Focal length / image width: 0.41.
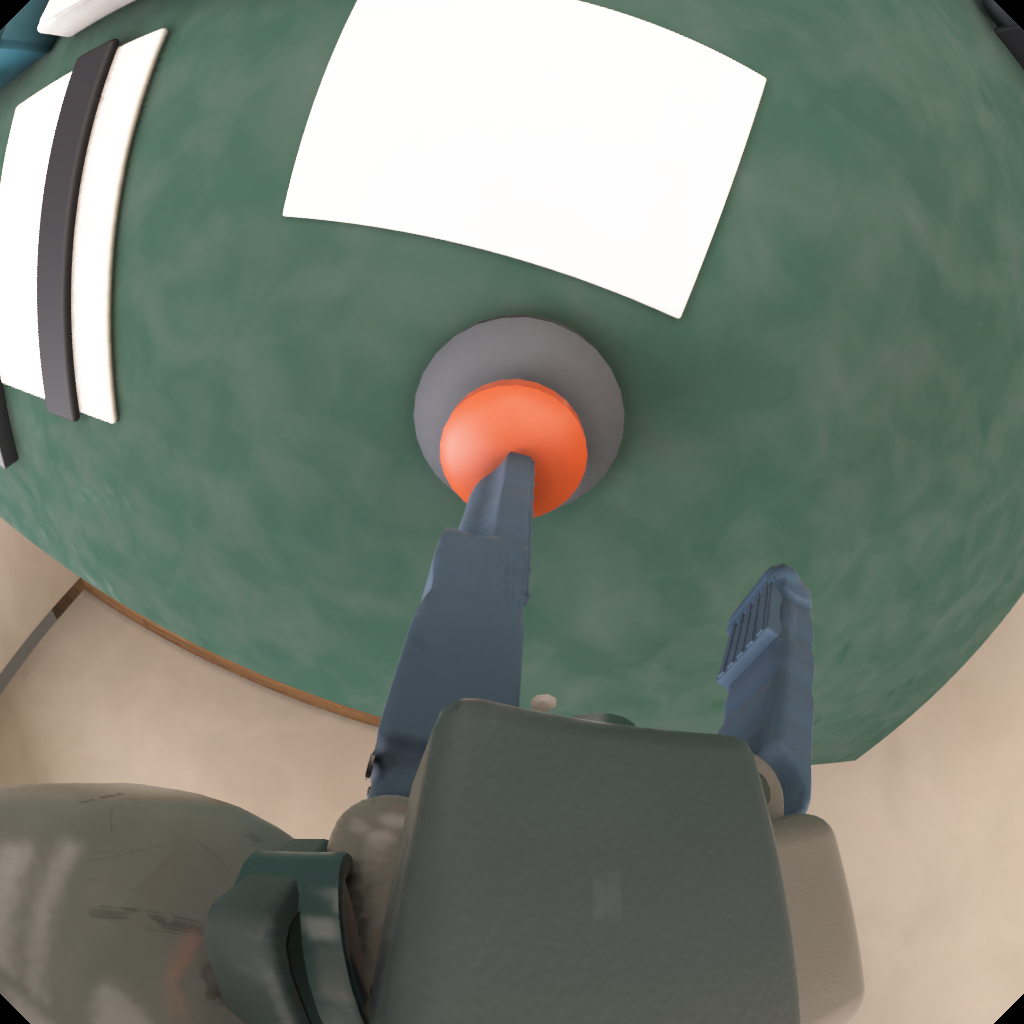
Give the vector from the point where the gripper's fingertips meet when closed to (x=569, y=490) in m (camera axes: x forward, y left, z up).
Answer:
(0.000, -0.017, 0.002)

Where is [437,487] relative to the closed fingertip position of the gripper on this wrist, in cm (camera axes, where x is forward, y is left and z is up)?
(5.7, 4.1, 0.7)

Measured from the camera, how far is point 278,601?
26.6 cm

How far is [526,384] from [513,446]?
2.1 cm

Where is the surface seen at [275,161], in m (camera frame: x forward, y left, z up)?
(0.122, 0.106, 0.157)

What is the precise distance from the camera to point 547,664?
27.7 centimetres

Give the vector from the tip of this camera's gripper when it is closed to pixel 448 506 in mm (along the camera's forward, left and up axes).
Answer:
(63, 36, -2)

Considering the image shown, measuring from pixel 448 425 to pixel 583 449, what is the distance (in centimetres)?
4.7

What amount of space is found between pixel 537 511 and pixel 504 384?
0.048m

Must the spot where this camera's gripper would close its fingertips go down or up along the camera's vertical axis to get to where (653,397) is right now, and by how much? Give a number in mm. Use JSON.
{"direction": "up", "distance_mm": 45}

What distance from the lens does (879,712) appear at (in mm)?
330

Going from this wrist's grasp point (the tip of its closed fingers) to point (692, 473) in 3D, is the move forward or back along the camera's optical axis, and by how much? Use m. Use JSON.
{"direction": "forward", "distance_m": 0.043}

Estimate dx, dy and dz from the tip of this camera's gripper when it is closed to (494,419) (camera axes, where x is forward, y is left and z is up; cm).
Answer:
(-1.5, 1.0, 2.5)

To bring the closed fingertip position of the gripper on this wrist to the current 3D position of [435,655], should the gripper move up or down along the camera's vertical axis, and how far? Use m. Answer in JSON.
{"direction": "down", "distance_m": 0.028}

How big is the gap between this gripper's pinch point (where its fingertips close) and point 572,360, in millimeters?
55

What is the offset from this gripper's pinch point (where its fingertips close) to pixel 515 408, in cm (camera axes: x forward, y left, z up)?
(-1.7, 0.3, 2.8)

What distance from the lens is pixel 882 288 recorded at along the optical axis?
13.0cm

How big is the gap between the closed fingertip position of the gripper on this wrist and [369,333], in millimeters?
101

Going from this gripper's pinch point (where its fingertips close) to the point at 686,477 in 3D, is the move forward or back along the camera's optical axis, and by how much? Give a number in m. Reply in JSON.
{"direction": "forward", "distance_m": 0.045}

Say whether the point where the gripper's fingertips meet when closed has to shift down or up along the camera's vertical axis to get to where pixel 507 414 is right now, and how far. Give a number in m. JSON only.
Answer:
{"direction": "up", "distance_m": 0.026}
